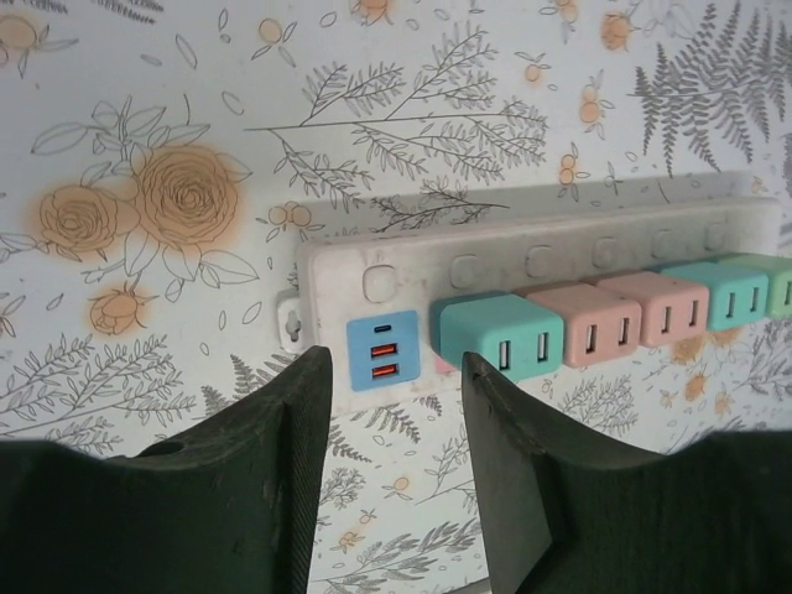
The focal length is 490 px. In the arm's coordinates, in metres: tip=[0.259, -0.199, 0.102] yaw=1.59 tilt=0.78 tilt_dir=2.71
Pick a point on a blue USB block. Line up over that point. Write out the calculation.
Blue USB block: at (381, 353)
Where the gripper would land: (338, 316)
Error right in the picture ≈ 0.021 m
Error up in the picture ≈ -0.019 m
Picture right, in the arm's axes = (cos(yaw), sin(yaw)) = (cos(1.59), sin(1.59)) = (-0.019, 1.000)
Picture up, in the arm's axes = (-sin(yaw), cos(yaw)) = (-1.000, -0.019)
Move = error right × picture right + error up × picture up = 0.021 × (-0.019, 1.000) + (-0.019) × (-1.000, -0.019) = (0.019, 0.021) m
Target = tip + move = (0.259, -0.199) + (0.019, 0.021) = (0.278, -0.178) m
Distance to move = √(0.019² + 0.021²) = 0.028 m
Already lined up (within 0.02 m)? 0.028 ≥ 0.02, so no
